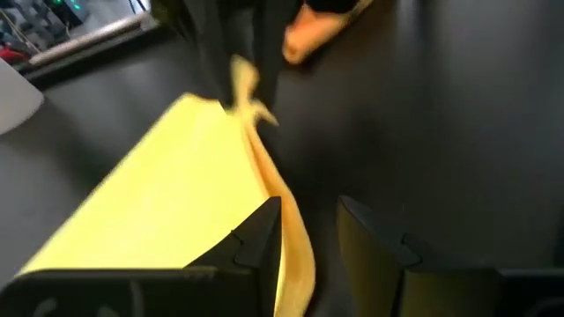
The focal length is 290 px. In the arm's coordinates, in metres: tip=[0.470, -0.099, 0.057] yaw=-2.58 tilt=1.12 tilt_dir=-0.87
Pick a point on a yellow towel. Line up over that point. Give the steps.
Yellow towel: pixel (195, 177)
Going straight down, the gripper lands at: (335, 270)
Gap right in the image ≈ -0.099 m
Gap up in the image ≈ 0.083 m
Image right, in the arm's axes = (cos(yaw), sin(yaw)) = (cos(-2.58), sin(-2.58)) = (-0.846, -0.533)
Image up, in the arm's axes = (-sin(yaw), cos(yaw)) = (0.533, -0.846)
Move = gap right × image right + gap up × image up = -0.099 × (-0.846, -0.533) + 0.083 × (0.533, -0.846) = (0.128, -0.017) m
New position = tip + move = (0.470, -0.099) + (0.128, -0.017) = (0.598, -0.116) m
Distance to move = √(0.128² + (-0.017)²) = 0.129 m
Already lined up (within 0.02 m)? 0.129 ≥ 0.02, so no
